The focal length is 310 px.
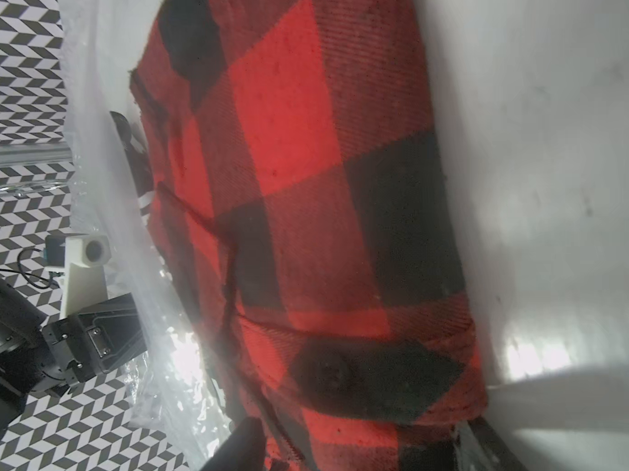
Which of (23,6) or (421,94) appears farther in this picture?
(23,6)

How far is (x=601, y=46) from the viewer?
0.155 ft

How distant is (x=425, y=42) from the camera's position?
0.066 m

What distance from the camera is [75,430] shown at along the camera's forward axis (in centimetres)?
68.8

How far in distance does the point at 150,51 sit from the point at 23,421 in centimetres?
86.1

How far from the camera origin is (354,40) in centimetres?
6.7

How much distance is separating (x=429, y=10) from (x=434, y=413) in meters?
0.088

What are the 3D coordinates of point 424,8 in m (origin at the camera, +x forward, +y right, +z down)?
(0.065, 0.023, -0.044)

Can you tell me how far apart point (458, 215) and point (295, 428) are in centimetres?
8.8

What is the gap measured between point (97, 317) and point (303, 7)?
37.4 cm

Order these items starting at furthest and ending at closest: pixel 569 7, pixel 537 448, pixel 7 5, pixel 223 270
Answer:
1. pixel 7 5
2. pixel 223 270
3. pixel 537 448
4. pixel 569 7

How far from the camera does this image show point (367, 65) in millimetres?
67

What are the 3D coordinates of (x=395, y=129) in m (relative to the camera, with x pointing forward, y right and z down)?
(0.069, 0.018, -0.022)

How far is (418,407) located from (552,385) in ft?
0.102

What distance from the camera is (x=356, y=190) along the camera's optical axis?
0.076 meters

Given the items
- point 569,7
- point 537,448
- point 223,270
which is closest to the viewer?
point 569,7

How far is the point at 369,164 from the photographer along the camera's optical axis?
7.3cm

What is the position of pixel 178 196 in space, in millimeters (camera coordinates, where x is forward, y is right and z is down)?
(150, -66, -17)

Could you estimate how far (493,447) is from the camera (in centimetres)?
7.0

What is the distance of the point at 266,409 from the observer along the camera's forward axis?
0.122 metres

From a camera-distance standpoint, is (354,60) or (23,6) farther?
(23,6)

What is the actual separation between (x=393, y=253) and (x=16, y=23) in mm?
645
